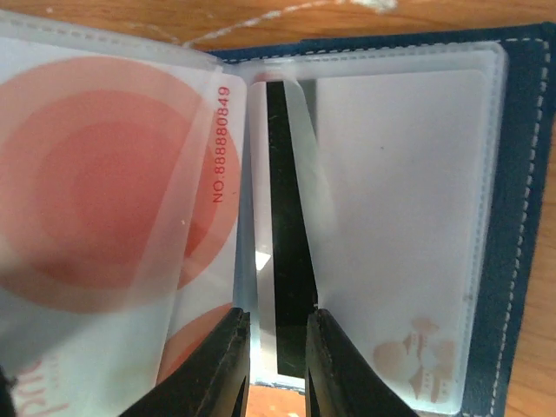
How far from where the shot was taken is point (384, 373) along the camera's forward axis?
4.01 inches

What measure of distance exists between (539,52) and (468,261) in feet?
0.17

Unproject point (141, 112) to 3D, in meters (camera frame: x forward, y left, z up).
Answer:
(0.088, 0.036, 0.025)

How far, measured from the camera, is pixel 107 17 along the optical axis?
10.2 cm

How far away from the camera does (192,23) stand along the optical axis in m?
0.10

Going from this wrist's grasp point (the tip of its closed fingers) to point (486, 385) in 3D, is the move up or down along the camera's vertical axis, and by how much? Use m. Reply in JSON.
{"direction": "down", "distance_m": 0.018}

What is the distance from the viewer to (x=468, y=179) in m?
0.09

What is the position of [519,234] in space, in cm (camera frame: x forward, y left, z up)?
(8.5, -6.1, -0.7)

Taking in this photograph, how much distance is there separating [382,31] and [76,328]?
4.37 inches

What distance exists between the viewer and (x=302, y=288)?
0.10 m

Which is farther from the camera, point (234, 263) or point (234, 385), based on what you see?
point (234, 263)

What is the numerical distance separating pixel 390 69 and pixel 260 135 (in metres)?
0.04

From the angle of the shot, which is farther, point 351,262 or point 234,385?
point 351,262

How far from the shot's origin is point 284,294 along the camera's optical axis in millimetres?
101

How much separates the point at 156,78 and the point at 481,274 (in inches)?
3.95

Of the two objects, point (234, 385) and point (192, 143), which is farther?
point (192, 143)

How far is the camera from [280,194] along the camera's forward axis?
9.6 centimetres

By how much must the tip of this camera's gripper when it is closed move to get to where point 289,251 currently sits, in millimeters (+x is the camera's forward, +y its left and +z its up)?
(3, -2, 20)

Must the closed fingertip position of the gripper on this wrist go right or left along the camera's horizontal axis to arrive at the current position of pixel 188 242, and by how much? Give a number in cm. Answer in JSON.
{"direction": "left", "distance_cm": 2.7}

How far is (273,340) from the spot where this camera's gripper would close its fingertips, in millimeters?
13

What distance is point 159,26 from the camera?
0.10 metres

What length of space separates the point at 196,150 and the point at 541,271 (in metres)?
0.10

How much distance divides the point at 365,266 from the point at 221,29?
78 mm

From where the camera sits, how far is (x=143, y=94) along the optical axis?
0.288 ft

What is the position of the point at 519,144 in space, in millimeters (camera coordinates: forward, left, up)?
(81, -58, 15)
